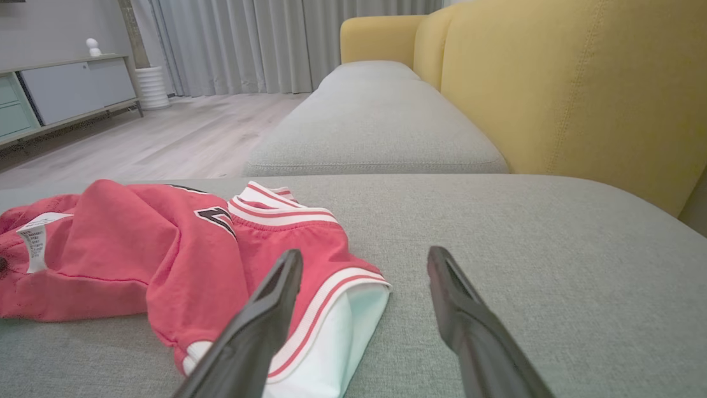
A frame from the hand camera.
Taking pixel x=332, y=253 as the closer one, how much farther is pixel x=696, y=132?
Answer:
26.7 cm
Of pixel x=241, y=323 and pixel x=296, y=104, which lies nearer to the camera?
Answer:
pixel x=241, y=323
Guess how far pixel x=278, y=69 is from the lens.
Answer:
371.7 cm
Depth estimate for pixel x=213, y=292, please.
Answer:
17.4 cm
Need depth of pixel x=283, y=99 from the camera.
Answer:
336.3 cm
